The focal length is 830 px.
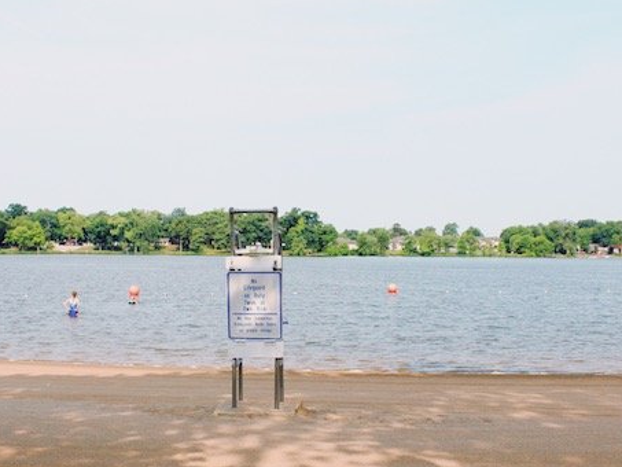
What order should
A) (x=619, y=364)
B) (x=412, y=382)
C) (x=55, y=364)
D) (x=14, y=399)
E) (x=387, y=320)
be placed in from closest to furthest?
(x=14, y=399)
(x=412, y=382)
(x=55, y=364)
(x=619, y=364)
(x=387, y=320)

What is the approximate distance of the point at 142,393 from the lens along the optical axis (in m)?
13.0

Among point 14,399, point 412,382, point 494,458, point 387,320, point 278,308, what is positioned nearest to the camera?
point 494,458

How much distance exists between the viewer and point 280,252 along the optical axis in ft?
31.5

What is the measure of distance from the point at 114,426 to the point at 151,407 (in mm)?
1639

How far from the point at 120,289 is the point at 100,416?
58670 mm

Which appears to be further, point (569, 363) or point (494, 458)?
point (569, 363)

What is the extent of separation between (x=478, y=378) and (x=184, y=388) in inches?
260

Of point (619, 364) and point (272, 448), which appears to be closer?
point (272, 448)

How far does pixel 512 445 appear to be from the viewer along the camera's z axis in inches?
337

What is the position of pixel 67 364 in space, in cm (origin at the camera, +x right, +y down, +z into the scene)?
(-566, 306, 1937)

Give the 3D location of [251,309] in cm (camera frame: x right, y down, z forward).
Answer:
(-69, 89, 965)

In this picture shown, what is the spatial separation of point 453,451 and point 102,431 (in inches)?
151

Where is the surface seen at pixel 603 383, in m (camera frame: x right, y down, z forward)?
(5.70, 2.93, 16.09)

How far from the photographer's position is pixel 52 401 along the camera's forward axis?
38.4 feet

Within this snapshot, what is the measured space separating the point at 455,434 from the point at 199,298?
48.6 m

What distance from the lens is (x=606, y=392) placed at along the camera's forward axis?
46.5 feet

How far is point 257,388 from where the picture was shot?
1425cm

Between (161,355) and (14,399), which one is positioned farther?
(161,355)

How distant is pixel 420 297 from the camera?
63038mm

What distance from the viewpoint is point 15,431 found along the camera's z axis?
29.9 ft

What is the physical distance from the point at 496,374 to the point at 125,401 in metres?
9.79

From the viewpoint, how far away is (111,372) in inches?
678
